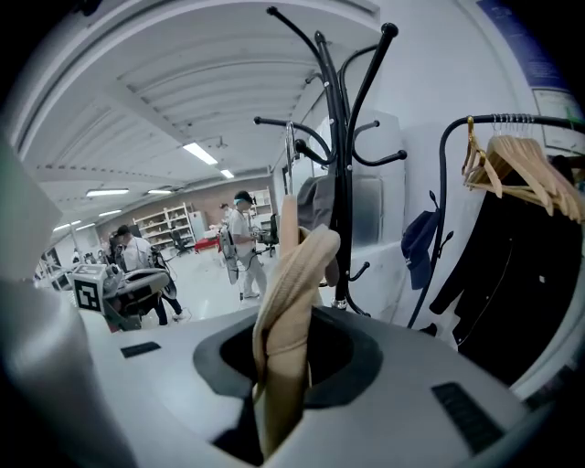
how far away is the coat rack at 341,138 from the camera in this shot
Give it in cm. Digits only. 23.3
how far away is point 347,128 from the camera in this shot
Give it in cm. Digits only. 21.1
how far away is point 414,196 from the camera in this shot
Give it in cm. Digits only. 58.1
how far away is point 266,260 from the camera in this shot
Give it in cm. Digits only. 347.1
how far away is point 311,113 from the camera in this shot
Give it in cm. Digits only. 149.1
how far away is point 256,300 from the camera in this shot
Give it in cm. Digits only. 213.2
